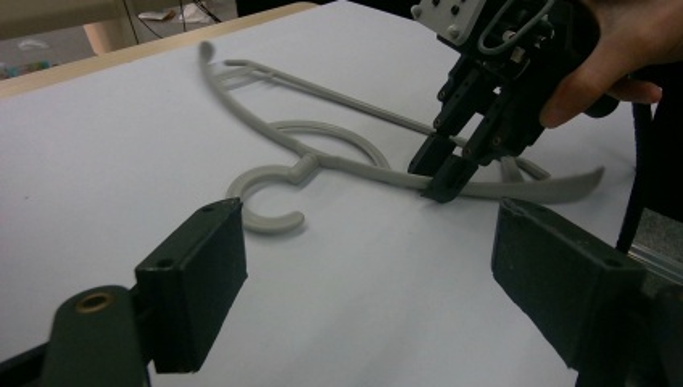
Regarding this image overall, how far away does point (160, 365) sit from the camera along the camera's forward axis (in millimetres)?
70

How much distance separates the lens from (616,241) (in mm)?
259

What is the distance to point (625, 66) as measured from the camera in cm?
19.3

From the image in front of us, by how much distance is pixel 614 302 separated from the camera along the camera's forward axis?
6.5 centimetres

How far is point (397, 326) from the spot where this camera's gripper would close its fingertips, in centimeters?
11.0

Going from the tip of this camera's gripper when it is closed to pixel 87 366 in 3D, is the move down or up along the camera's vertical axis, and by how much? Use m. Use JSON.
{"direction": "down", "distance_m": 0.017}

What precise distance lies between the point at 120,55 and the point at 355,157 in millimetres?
374

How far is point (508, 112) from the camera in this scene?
0.210 meters

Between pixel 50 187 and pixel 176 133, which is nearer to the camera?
pixel 50 187

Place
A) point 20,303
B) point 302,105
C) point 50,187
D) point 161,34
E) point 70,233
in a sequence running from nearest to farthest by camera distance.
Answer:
point 20,303, point 70,233, point 50,187, point 302,105, point 161,34

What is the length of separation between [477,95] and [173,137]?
0.253 m

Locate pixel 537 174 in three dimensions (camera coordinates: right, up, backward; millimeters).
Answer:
(172, 16, -306)

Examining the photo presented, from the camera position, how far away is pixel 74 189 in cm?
25.3

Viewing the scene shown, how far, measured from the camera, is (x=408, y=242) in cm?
24.2

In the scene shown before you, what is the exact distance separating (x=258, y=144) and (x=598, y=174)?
306 mm

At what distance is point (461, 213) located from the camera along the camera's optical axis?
0.266 metres

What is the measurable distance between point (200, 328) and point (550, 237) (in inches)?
3.09

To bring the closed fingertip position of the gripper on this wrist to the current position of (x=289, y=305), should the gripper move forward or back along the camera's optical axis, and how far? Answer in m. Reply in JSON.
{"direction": "forward", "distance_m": 0.088}

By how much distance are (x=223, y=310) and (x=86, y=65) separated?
1.610ft

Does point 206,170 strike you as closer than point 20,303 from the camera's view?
No

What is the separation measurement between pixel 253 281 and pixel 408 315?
0.308 ft

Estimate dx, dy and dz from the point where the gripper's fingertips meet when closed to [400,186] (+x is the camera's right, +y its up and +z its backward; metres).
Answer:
(0.038, 0.013, -0.169)

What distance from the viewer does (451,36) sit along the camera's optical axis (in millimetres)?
197

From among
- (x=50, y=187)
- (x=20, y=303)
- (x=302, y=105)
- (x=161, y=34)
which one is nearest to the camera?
(x=20, y=303)

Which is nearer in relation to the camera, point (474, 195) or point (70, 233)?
point (70, 233)

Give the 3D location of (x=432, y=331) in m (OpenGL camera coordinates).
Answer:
(0.051, -0.078, -0.197)

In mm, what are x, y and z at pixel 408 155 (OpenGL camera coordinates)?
(60, 34, -313)
